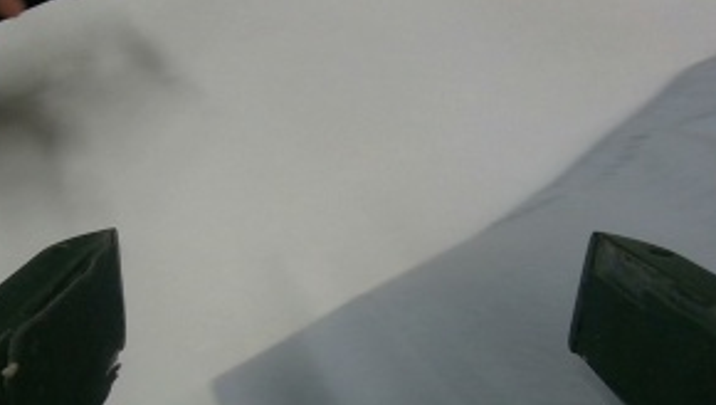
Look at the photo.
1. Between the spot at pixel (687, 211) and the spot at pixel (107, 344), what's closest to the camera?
spot at pixel (107, 344)
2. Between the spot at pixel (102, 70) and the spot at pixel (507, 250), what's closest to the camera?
spot at pixel (507, 250)
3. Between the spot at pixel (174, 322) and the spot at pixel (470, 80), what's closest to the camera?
spot at pixel (174, 322)
